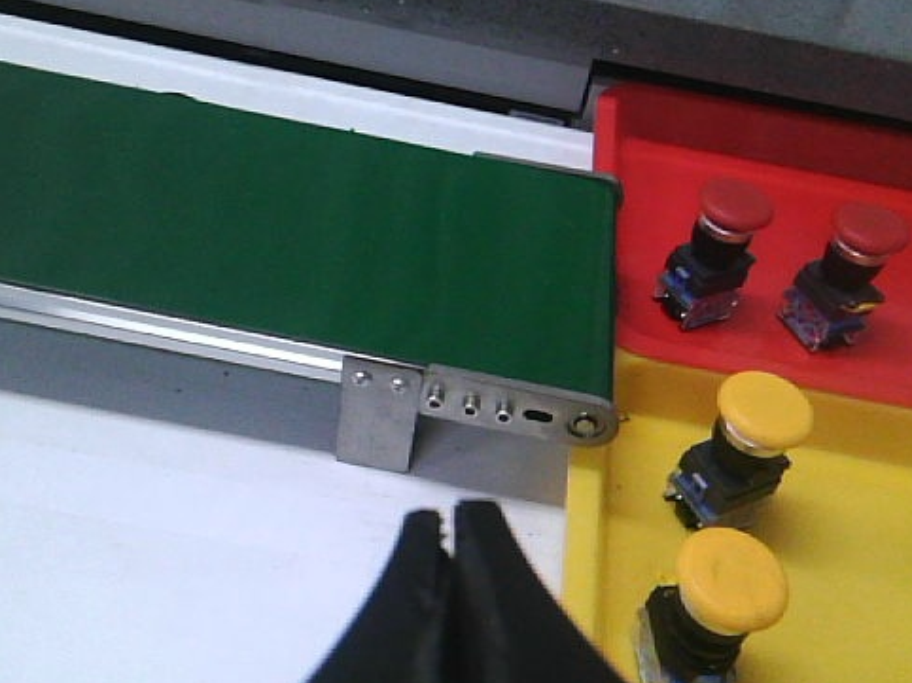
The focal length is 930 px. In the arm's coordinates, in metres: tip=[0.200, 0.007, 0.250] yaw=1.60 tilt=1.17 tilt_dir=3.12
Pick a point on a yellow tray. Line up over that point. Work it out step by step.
Yellow tray: at (905, 651)
Where the gripper would land: below the image
Offset right in the image ~ 0.206 m
Offset up in the image ~ 0.124 m
Image right, in the arm's axes = (cos(yaw), sin(yaw)) = (cos(1.60), sin(1.60)) = (-0.029, 1.000)
Image up, in the arm's axes = (-sin(yaw), cos(yaw)) = (-1.000, -0.029)
Move = offset right * image right + offset up * image up = 0.206 * (-0.029, 1.000) + 0.124 * (-1.000, -0.029) = (-0.130, 0.202) m
Target = tip + move = (0.200, 0.007) + (-0.130, 0.202) = (0.070, 0.209) m
Length of the move = sqrt((-0.130)**2 + 0.202**2) = 0.240 m
Already lined up (within 0.02 m)? 0.240 >= 0.02, so no
